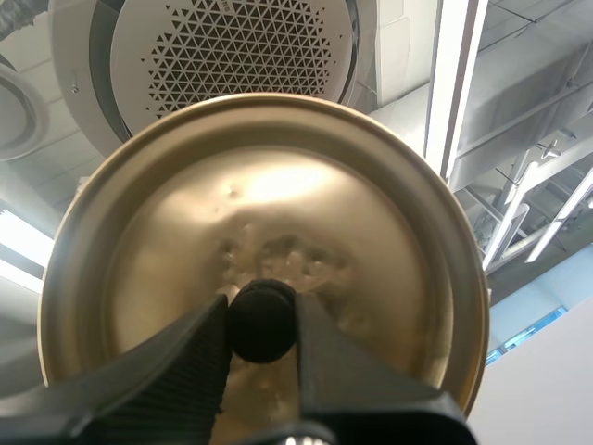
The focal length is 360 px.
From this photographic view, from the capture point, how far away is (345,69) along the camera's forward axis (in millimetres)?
1463

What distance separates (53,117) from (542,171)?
14.352ft

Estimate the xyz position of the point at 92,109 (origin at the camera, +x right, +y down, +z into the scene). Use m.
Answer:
(-0.705, -0.373, 1.192)

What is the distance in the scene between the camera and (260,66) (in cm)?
126.6

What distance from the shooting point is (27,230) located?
1656mm

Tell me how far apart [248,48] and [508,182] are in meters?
3.893

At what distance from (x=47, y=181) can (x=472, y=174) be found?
3.560 meters

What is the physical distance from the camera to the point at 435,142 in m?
2.342

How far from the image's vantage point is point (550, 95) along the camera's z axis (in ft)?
10.366

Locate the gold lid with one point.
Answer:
(371,233)

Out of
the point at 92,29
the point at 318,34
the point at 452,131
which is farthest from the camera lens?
the point at 452,131

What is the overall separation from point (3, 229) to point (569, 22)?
4145mm

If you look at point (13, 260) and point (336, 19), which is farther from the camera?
point (13, 260)

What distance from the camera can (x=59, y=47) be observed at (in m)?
1.056

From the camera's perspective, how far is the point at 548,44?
2907mm

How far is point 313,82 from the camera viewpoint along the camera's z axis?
4.683 feet

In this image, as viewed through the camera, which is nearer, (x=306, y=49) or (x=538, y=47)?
(x=306, y=49)

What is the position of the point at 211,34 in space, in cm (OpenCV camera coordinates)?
(-28.4, -57.9, 110.9)
